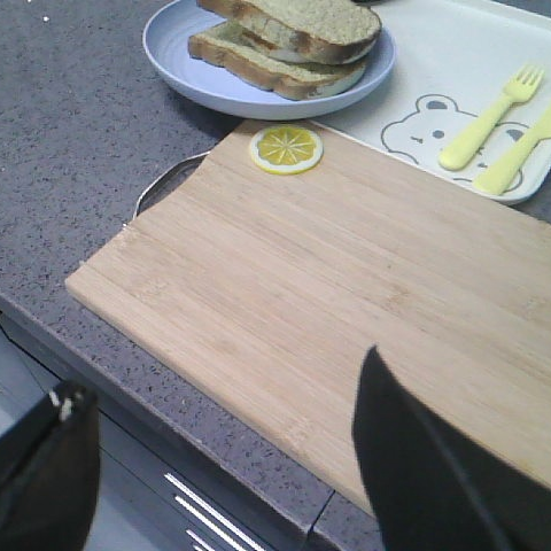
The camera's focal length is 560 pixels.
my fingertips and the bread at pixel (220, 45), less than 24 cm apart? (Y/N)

N.

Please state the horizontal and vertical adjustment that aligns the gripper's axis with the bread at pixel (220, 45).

Right: 0.2 cm, up: 7.4 cm.

